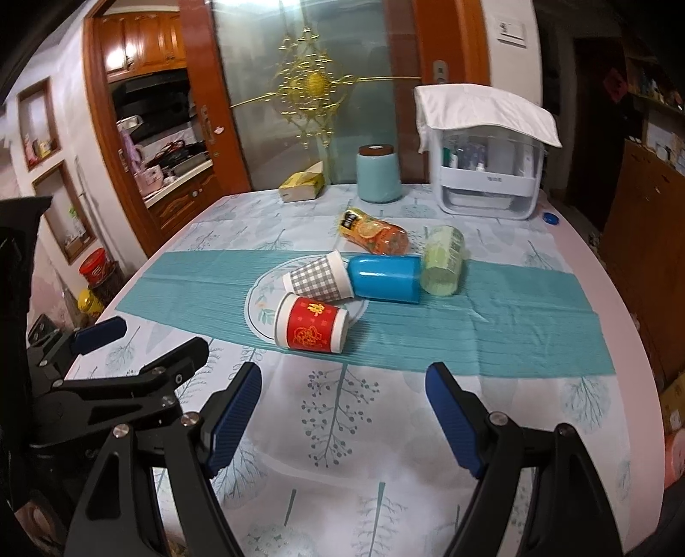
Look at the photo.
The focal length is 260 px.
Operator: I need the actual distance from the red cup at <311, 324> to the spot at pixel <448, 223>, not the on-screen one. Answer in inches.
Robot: 15.7 inches.
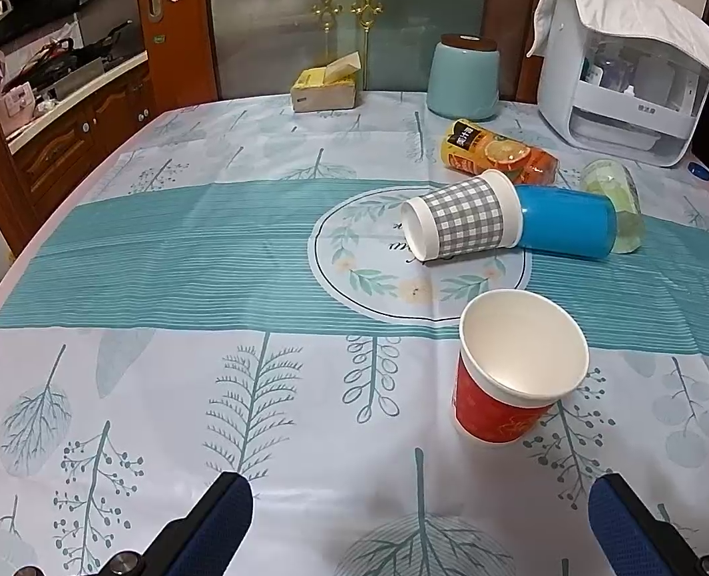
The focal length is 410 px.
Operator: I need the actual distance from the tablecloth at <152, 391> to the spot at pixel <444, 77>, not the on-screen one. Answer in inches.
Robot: 22.4 inches.
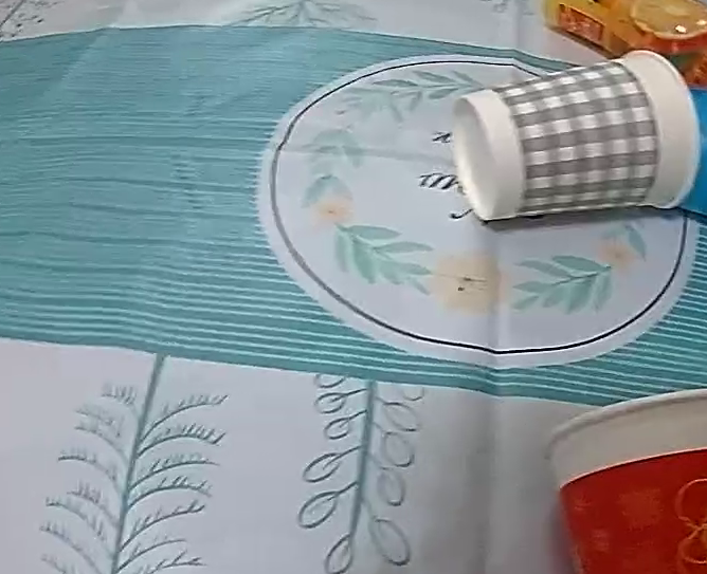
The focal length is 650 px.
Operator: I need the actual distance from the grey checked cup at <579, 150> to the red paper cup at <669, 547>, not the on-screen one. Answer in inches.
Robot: 6.0 inches.
